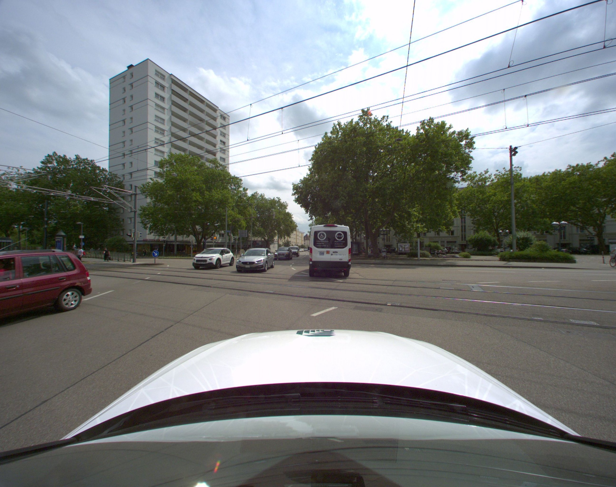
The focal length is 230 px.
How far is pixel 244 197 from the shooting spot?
172 feet

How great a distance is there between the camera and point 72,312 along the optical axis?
18.4 ft

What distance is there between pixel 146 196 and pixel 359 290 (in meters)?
57.7

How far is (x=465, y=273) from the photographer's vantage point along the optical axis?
42.6 ft

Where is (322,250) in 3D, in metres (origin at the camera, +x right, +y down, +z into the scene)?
(0.47, 0.40, 10.35)

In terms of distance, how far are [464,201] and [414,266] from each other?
1879 inches

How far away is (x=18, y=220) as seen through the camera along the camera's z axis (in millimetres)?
45367

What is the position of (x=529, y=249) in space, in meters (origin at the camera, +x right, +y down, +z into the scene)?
(23.93, 0.79, 25.35)

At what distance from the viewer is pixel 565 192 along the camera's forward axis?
41.8 meters

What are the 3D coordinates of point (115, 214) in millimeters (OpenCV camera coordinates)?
(-46146, -6382, 53937)

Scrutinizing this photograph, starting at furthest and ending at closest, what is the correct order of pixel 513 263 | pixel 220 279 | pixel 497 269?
pixel 513 263, pixel 497 269, pixel 220 279

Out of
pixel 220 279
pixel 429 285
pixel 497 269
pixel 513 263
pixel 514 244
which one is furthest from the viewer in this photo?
pixel 514 244

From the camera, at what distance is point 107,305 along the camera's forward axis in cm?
620

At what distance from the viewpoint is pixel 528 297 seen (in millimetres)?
6468

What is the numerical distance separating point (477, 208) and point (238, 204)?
171 feet

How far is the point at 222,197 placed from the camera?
146ft

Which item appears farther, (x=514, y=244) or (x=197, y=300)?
(x=514, y=244)

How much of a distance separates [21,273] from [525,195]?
60109mm

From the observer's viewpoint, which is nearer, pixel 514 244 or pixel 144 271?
pixel 144 271

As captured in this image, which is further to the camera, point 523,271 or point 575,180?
point 575,180

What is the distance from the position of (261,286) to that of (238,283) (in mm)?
1345

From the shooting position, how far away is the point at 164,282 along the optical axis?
33.0ft

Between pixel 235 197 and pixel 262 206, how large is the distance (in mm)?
14413
